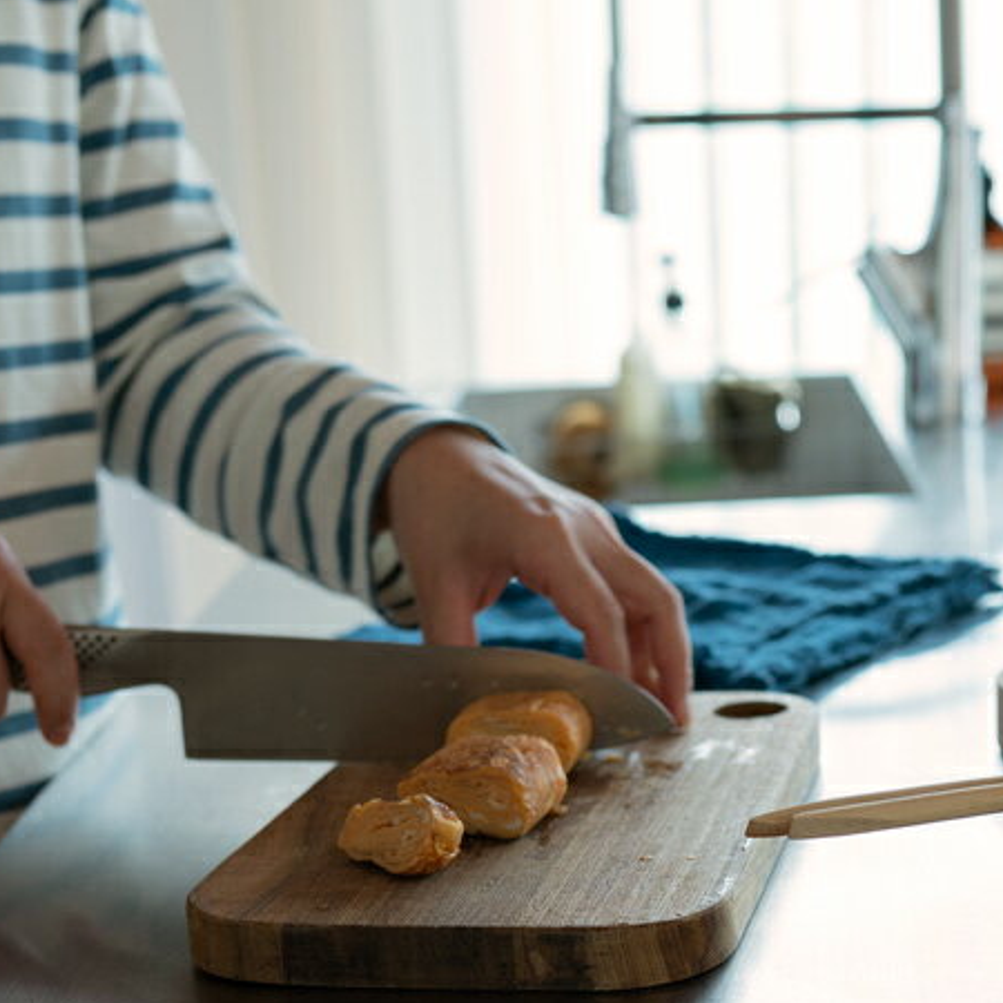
Prompt: Compute the depth of the kitchen knife at (337, 692) in camera coordinates. (Unit: m) A rough figure will do.
Response: From the lens, the kitchen knife at (337, 692) is about 1.2 metres away.

Prompt: What's the z-distance of the folded towel on counter at (767, 609) from the camera, in m? A rough figure will do.
Response: Looking through the camera, the folded towel on counter at (767, 609) is about 1.5 metres away.

Prompt: Find the depth of point (67, 208). (Unit: m) A rough figure will do.
Response: Point (67, 208) appears at a camera distance of 1.4 metres.

Prompt: please estimate depth for point (1001, 990)
(Unit: m) A rough figure will do.
Response: Looking through the camera, point (1001, 990) is about 1.0 metres away.

Prompt: Depth to point (600, 600), please. (Unit: m) A rough figure will do.
Response: The depth of point (600, 600) is 1.2 metres.

